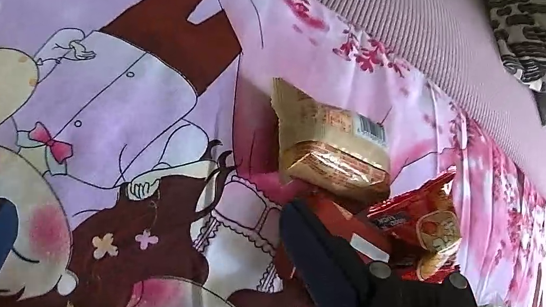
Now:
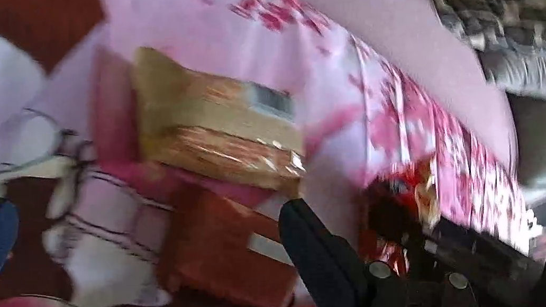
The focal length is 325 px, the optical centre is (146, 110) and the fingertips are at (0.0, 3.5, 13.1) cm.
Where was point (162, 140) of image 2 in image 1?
[293, 152]
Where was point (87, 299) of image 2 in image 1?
[217, 283]
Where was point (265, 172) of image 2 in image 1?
[362, 185]
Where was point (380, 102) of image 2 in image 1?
[448, 138]
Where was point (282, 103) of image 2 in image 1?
[377, 131]
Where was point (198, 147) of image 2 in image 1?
[320, 160]
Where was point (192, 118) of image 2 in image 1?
[318, 137]
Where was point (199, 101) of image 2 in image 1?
[322, 124]
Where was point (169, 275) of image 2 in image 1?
[283, 266]
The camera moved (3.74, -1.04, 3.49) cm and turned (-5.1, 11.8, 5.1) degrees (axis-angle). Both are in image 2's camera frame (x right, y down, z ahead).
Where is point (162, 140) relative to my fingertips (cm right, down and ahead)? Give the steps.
Match in image 1: (293, 152)
Lens distortion: too large to triangulate
Depth ~ 13.0 cm
Right of the camera = (x - centre x) * depth / focal length = (162 - 146) * 13.0 / 325 = 0.6 cm
Down from the camera = (y - centre y) * depth / focal length = (140 - 110) * 13.0 / 325 = 1.2 cm
Offset = (right, down, depth) - fingertips = (0.6, 1.2, 13.0) - (0.0, 3.5, 13.1) = (0.6, -2.3, -0.1) cm
If I closed now, would that point be between the fingertips? no
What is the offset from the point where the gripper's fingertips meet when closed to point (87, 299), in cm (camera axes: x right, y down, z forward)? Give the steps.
Match in image 1: (217, 283)
Lens distortion: too large to triangulate
Depth ~ 12.1 cm
Right of the camera ~ -2.5 cm
Down from the camera ~ 8.1 cm
Offset = (right, down, depth) - fingertips = (-2.5, 8.1, 12.1) - (0.0, 3.5, 13.1) = (-2.5, 4.6, -1.0) cm
If I closed now, would that point be between the fingertips? no
